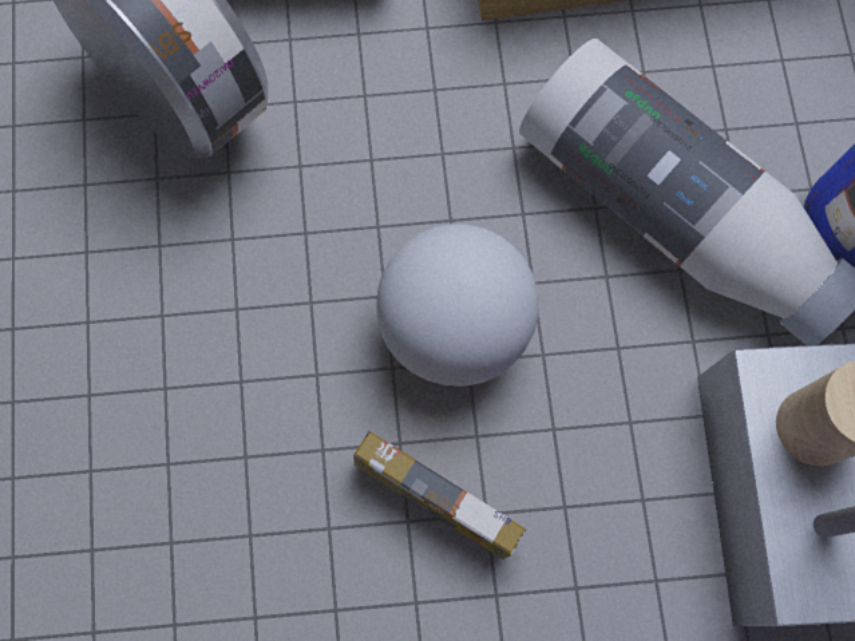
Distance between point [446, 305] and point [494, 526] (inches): 2.9 inches
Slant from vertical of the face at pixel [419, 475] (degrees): 89°
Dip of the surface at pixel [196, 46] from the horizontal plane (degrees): 43°
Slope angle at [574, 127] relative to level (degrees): 47°
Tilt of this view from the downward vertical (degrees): 16°
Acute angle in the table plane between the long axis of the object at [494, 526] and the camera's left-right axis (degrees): 31°
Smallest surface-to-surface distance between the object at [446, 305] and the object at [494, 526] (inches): 1.0 inches
